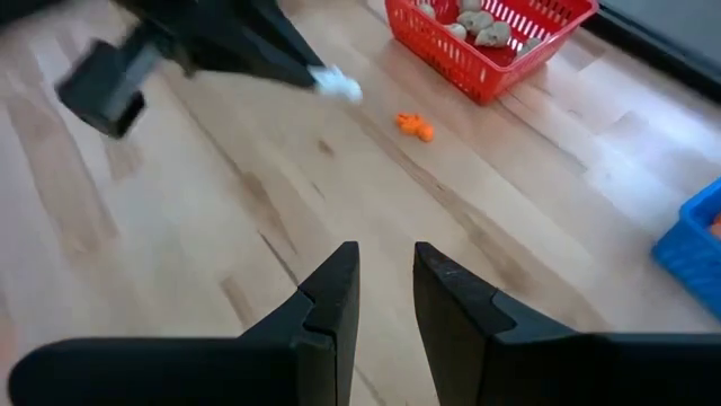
- I want to touch the red basket at (481, 69). How should I move, in my own frame? Use a full sentence.
- In gripper coordinates, the offset from the fingertips to the red basket at (481, 69) is 8.3 centimetres right, 5.1 centimetres up and 20.4 centimetres forward.
- How far should the end effector advance along its axis to be level with the blue basket at (687, 252)? Use a full sentence.
- In the pointing direction, the distance still to close between the jaws and the blue basket at (687, 252) is 10.0 centimetres.
- Tell me the sideways offset of the blue basket at (687, 252) relative to the end effector. Use a full sentence.
- The left/right gap between the gripper fingers and the blue basket at (687, 252) measures 18.8 centimetres right.
